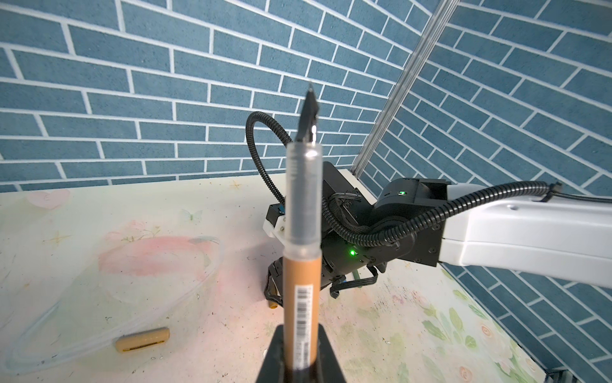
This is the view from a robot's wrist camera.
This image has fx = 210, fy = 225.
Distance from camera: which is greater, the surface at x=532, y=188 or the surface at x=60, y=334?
surface at x=60, y=334
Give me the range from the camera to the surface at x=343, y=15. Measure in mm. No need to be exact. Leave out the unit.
454
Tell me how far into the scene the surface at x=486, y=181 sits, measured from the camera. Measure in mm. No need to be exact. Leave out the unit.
553
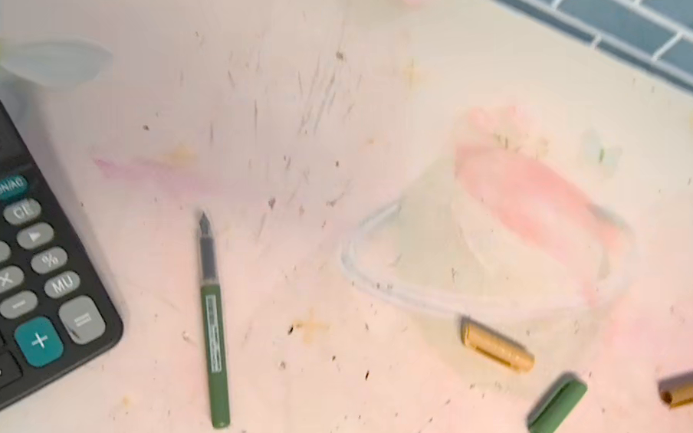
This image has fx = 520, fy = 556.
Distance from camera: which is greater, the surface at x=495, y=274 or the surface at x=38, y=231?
surface at x=495, y=274
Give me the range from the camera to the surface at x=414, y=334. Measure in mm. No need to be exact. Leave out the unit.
353
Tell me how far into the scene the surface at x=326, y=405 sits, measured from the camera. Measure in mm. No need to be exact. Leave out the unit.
322
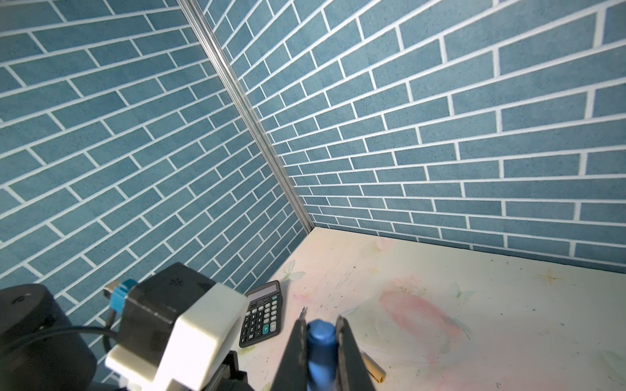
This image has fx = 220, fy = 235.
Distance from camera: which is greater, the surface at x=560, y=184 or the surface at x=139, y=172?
surface at x=139, y=172
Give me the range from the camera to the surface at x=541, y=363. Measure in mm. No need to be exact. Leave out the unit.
320
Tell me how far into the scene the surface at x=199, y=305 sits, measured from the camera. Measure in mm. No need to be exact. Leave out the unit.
92
